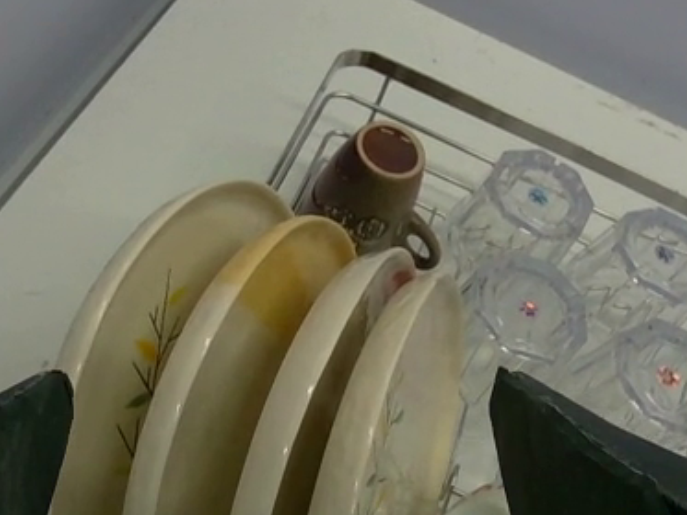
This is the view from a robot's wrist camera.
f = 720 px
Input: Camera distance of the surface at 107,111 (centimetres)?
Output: approximately 52.3 cm
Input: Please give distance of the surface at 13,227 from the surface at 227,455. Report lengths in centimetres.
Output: approximately 29.4 cm
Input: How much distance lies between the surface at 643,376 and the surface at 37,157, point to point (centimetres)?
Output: approximately 40.6 cm
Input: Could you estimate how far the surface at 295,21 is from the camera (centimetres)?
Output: approximately 63.1 cm
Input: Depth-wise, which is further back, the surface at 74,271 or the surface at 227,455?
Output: the surface at 74,271
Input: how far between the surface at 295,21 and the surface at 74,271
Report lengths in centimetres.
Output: approximately 30.9 cm
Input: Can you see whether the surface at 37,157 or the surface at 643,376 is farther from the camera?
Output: the surface at 37,157
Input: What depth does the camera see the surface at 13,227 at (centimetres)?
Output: approximately 45.1 cm
